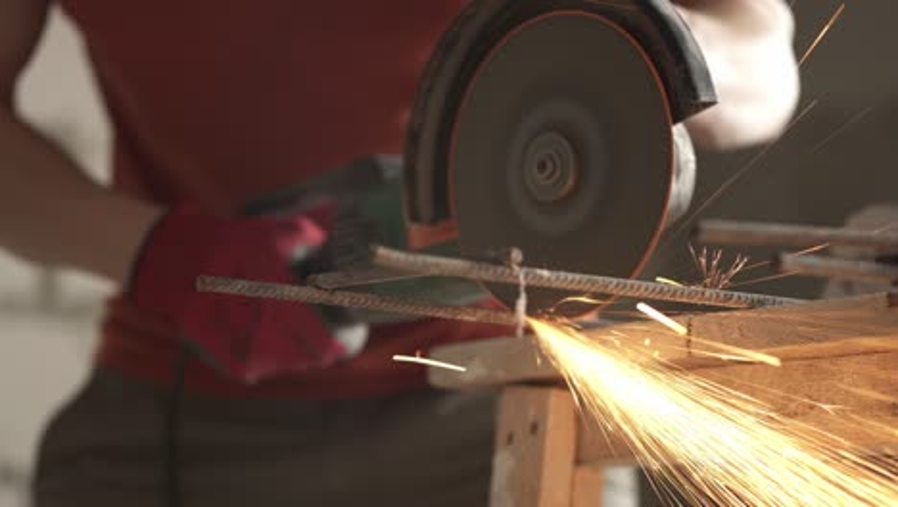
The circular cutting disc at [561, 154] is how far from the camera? 47.2 in
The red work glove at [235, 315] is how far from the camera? 58.0 in
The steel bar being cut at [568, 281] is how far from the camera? 43.2 in
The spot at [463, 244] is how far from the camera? 50.3 in
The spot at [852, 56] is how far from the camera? 45.2 in
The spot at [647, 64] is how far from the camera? 45.0 in
